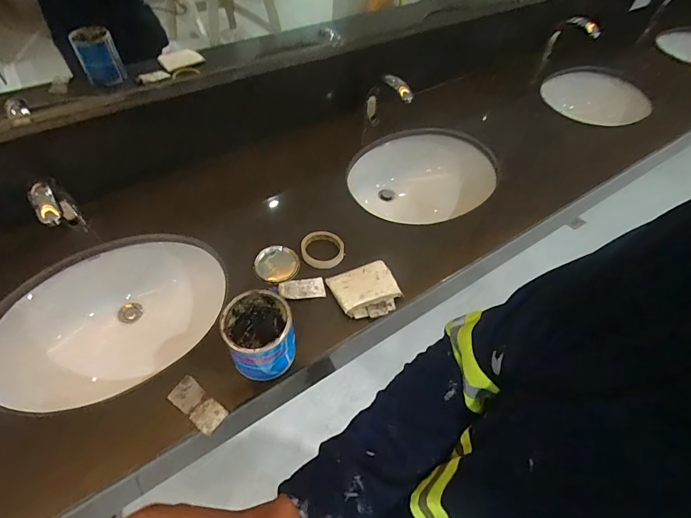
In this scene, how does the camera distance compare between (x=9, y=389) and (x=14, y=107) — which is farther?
(x=14, y=107)

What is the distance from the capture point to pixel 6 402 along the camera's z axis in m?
0.685

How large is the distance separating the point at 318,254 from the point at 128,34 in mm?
1167

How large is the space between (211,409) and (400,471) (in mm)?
404

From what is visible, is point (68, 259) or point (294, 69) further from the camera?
point (294, 69)

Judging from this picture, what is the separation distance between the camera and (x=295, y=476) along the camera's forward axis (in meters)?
0.300

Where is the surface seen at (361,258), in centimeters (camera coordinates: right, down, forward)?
(5.2, -0.3, 121.9)

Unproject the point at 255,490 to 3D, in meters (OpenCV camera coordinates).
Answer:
(-0.304, 0.780, 1.258)

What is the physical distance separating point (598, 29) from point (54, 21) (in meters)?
1.943

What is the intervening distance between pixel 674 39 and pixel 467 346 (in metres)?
1.870

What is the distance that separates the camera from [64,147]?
78.9 centimetres

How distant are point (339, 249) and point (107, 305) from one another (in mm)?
584

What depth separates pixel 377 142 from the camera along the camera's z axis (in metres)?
1.111

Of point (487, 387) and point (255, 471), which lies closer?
point (487, 387)

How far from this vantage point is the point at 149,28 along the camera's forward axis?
133.1cm

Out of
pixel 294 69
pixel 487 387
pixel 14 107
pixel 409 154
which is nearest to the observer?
pixel 487 387

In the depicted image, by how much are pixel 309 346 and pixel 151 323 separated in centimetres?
45.6

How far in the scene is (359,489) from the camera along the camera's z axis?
29.4 centimetres

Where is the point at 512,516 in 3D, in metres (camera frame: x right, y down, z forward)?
(0.120, 0.184, 0.268)

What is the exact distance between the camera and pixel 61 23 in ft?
4.287

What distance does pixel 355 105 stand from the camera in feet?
4.403

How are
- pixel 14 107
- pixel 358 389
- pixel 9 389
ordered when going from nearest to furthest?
pixel 9 389
pixel 14 107
pixel 358 389

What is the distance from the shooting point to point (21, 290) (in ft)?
2.305
